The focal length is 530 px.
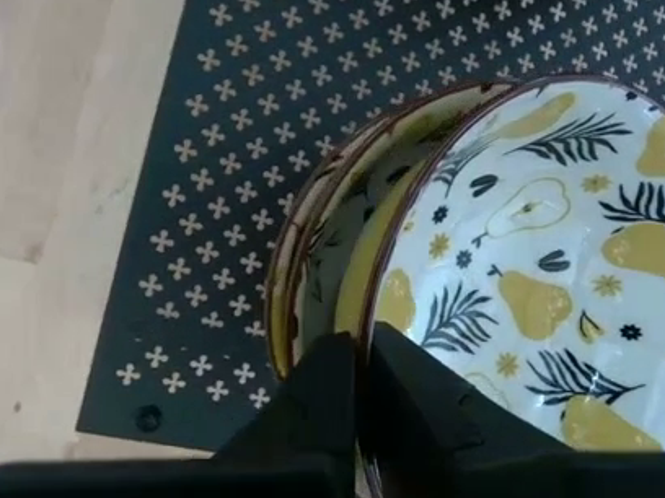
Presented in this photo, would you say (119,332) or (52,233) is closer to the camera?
(119,332)

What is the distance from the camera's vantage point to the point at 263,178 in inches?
7.51

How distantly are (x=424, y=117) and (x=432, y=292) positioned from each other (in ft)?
0.152

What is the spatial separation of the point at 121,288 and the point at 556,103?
5.63 inches

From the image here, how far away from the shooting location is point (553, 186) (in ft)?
0.473

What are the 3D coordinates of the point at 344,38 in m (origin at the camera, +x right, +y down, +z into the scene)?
(0.004, -0.079, 0.197)

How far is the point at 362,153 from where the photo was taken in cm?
11.8

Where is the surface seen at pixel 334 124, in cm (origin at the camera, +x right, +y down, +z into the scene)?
(0.1, -4.7, 19.8)

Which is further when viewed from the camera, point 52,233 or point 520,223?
point 52,233

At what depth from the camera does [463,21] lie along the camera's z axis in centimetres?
21.1

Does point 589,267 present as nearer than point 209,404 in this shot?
Yes

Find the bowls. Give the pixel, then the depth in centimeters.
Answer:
[331,236], 11.6 centimeters

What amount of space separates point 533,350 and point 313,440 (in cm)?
10.9

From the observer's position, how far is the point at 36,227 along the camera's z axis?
0.285 metres

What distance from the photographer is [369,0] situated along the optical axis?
19.9 cm

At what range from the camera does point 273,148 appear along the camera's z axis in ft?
0.627

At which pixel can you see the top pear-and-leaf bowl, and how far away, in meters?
[556,266], 0.152 meters

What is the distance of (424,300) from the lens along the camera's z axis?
0.139 m
